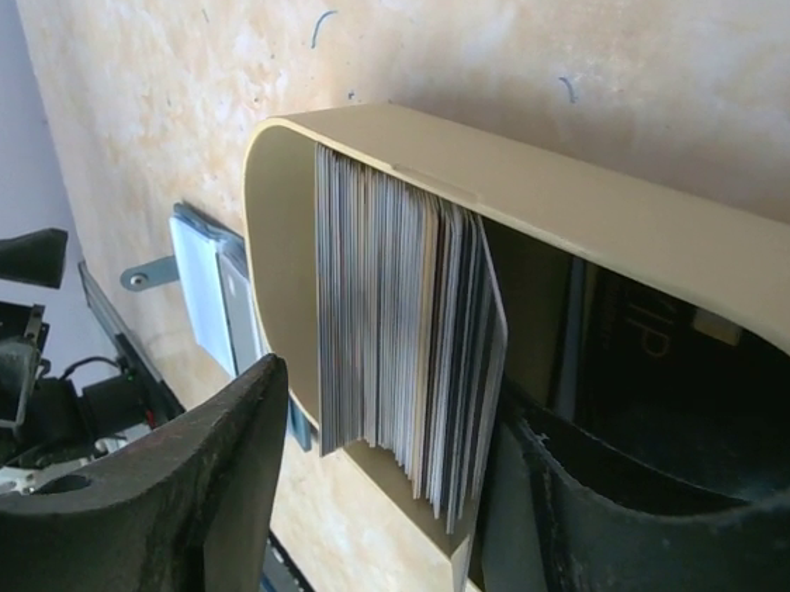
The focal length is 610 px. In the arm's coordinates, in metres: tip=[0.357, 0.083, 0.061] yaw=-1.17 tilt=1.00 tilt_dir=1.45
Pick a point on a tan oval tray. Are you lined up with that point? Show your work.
Tan oval tray: pixel (692, 243)
Spot straight below the gripper: (374, 365)
Gap right in the image ≈ 0.064 m
Gap up in the image ≈ 0.049 m
Image right, in the arm's axes = (cos(yaw), sin(yaw)) = (cos(-1.17), sin(-1.17)) = (0.390, -0.921)
Image up, in the arm's axes = (-sin(yaw), cos(yaw)) = (0.921, 0.390)
Move = gap right × image right + gap up × image up = 0.064 × (0.390, -0.921) + 0.049 × (0.921, 0.390) = (0.070, -0.040) m
Goal = tip + move = (0.357, 0.083) + (0.070, -0.040) = (0.427, 0.043) m
Distance to move = √(0.070² + (-0.040)²) = 0.081 m
Lined up (within 0.02 m)? 0.081 ≥ 0.02, so no
